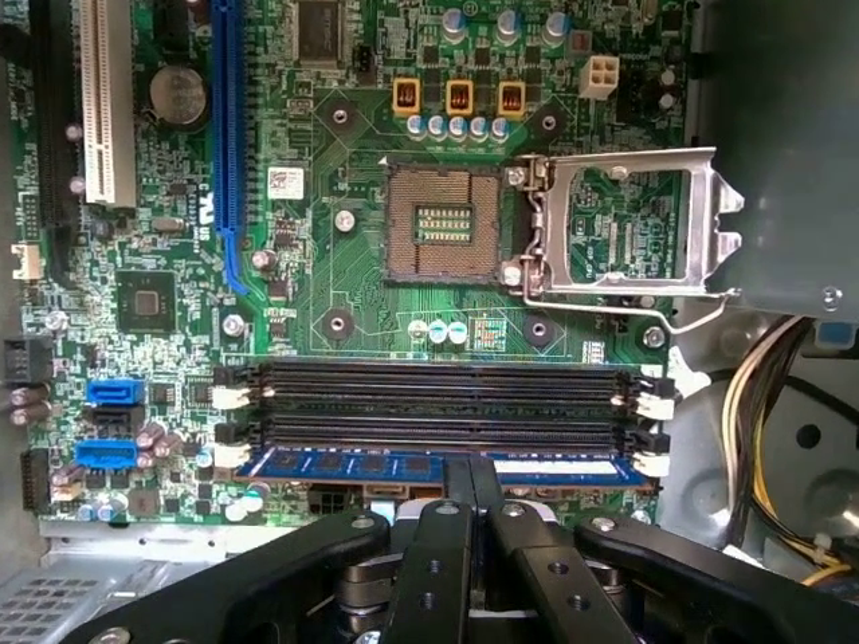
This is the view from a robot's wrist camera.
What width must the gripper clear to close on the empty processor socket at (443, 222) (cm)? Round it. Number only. 4
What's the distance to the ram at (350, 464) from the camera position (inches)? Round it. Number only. 7
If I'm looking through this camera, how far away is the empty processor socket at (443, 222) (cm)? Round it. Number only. 19
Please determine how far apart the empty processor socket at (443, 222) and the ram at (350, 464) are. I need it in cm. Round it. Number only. 9
